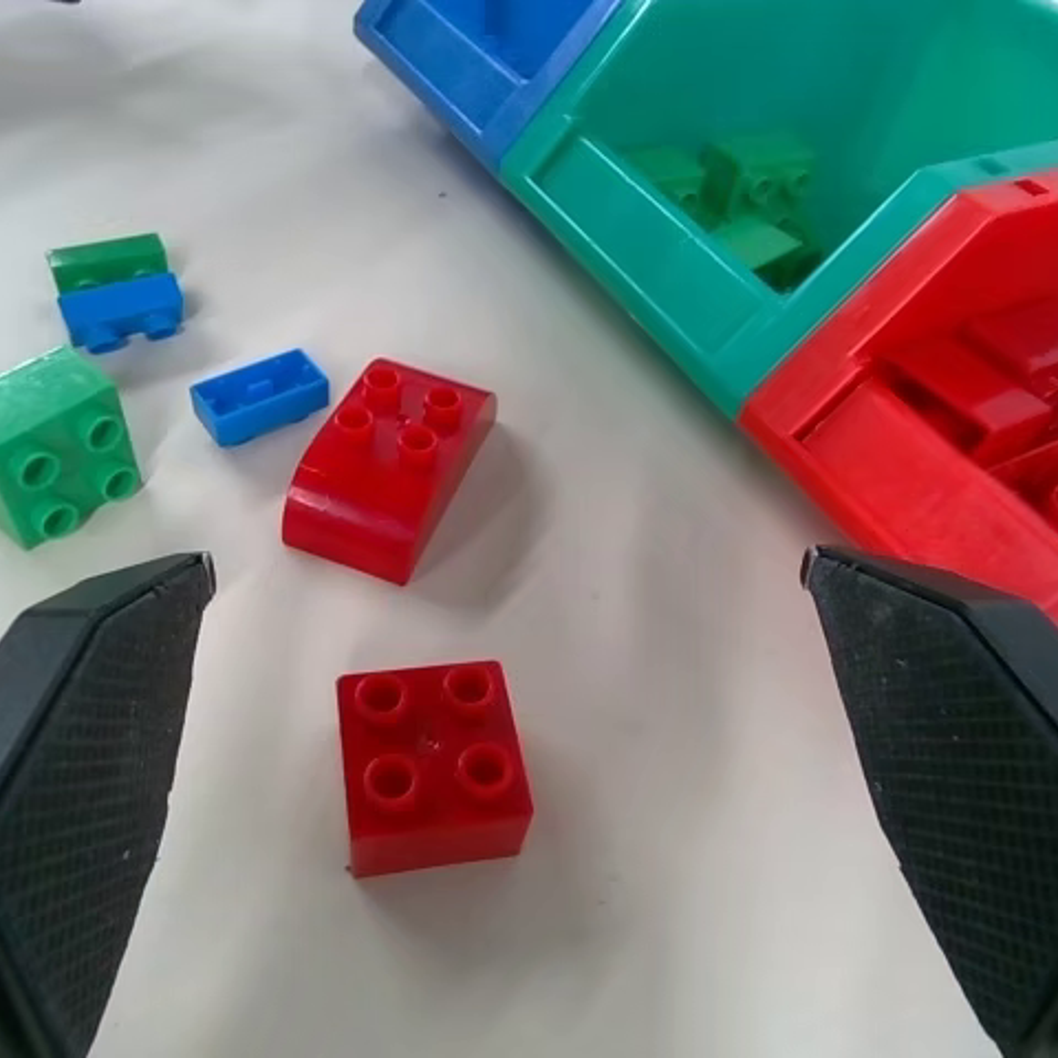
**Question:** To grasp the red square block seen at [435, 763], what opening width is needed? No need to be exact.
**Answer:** ~3 cm

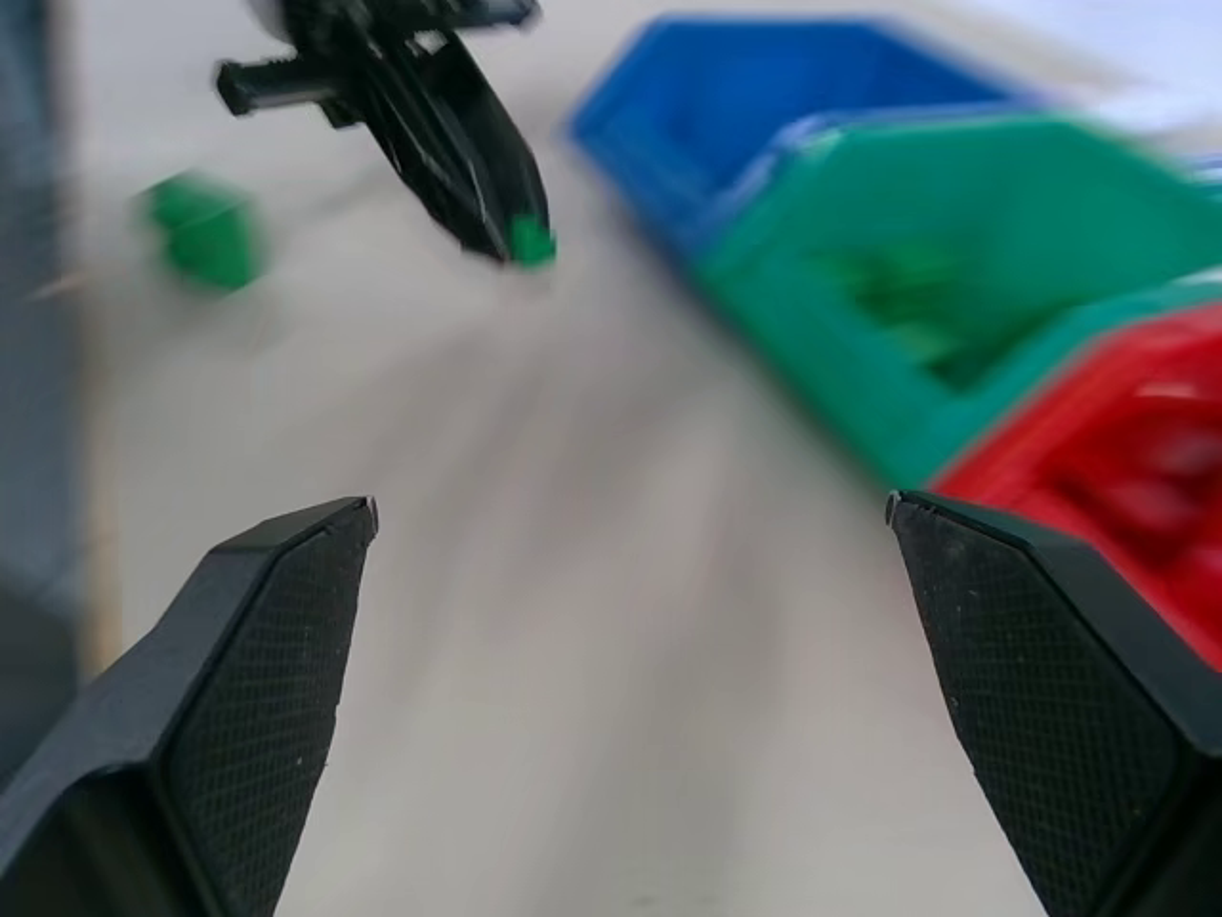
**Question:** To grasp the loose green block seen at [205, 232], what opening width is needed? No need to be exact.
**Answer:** ~3 cm

